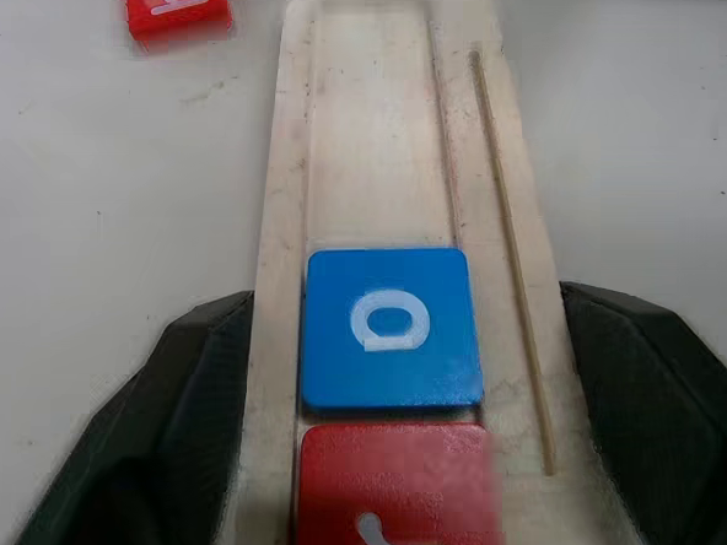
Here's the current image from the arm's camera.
Query: Find the depth of the point at column 639, row 523.
[a] 0.07 m [b] 0.13 m
Result: a
Query: Which is at a greater distance from the camera, the point at column 299, row 535 or the point at column 424, row 219?
[a] the point at column 424, row 219 [b] the point at column 299, row 535
Result: a
Query: Need depth of the point at column 537, row 93 from the camera.
[a] 0.07 m [b] 0.26 m [c] 0.13 m
Result: c
